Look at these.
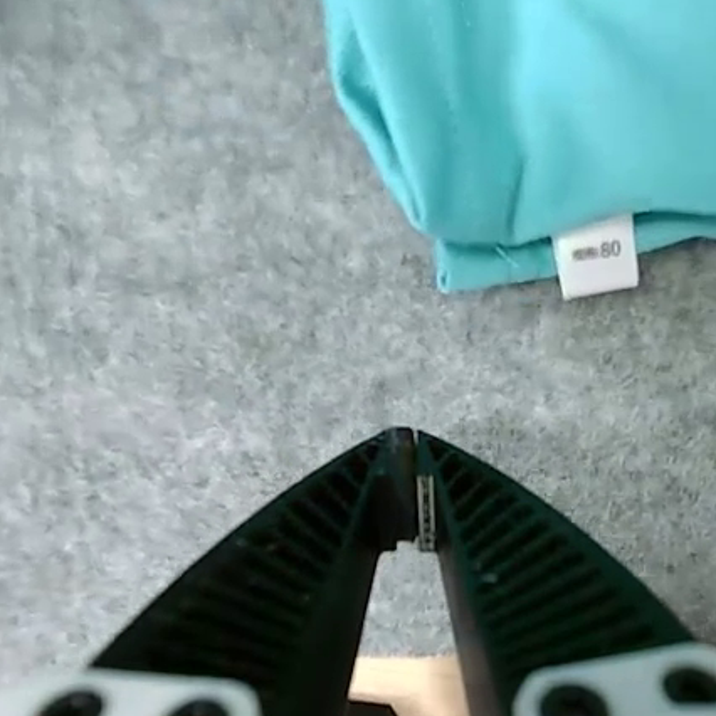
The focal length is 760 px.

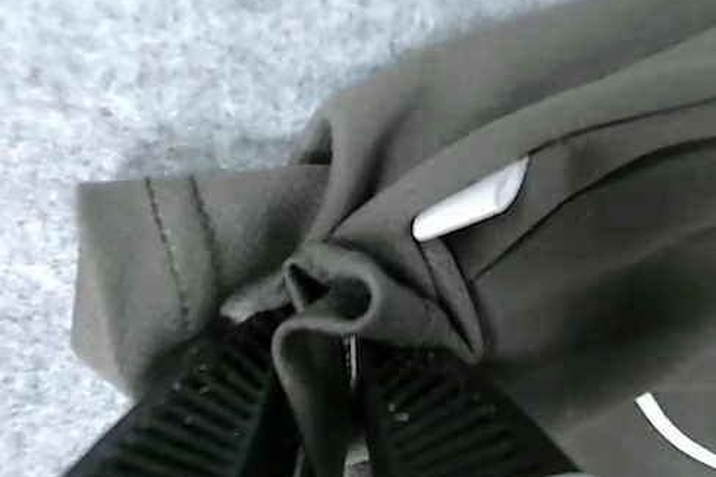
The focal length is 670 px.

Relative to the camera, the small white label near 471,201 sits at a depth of 12cm.
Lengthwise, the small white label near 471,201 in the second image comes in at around 2cm.
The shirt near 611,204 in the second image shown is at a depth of 13cm.
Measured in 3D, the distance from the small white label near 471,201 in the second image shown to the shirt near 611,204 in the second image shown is 3cm.
